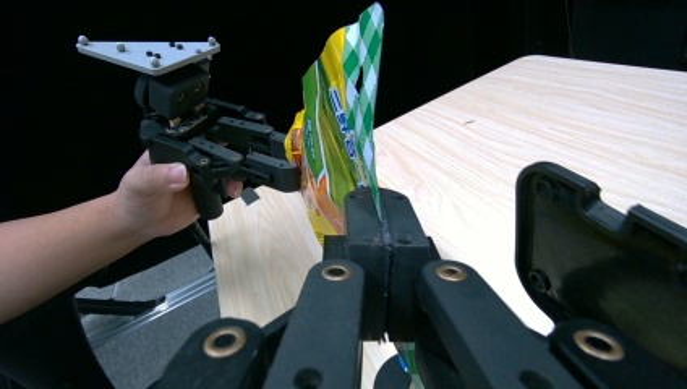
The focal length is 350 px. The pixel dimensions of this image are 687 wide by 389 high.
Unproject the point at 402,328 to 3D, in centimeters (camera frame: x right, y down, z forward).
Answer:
(1.4, 3.0, 8.0)

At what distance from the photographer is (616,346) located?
5.2 centimetres

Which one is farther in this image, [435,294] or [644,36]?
[644,36]

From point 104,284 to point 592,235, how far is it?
65.87 inches

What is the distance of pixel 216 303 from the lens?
1.25 m

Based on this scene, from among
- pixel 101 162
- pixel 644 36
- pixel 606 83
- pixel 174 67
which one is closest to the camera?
pixel 174 67

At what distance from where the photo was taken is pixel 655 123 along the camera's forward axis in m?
0.36

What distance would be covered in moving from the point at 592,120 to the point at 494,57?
47.78 inches

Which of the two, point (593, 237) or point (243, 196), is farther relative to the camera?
point (243, 196)

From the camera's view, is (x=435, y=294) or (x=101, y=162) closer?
(x=435, y=294)

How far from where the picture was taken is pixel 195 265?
1.46 metres

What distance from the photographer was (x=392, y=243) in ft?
0.27

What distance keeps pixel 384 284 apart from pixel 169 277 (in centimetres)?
157.6

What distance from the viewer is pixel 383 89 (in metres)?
1.36

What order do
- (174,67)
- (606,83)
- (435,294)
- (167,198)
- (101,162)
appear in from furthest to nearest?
(101,162) > (606,83) > (167,198) > (174,67) > (435,294)

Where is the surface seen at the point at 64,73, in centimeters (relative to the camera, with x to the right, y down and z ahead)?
(-75.2, -32.9, 94.2)

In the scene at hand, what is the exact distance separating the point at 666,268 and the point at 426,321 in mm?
69

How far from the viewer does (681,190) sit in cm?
28.8

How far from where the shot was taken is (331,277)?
0.228 ft

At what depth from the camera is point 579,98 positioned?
444mm

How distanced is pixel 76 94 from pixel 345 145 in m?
1.17

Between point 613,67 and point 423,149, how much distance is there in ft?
0.95

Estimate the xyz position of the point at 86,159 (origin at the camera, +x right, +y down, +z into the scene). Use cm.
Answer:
(-78.3, -11.0, 106.8)
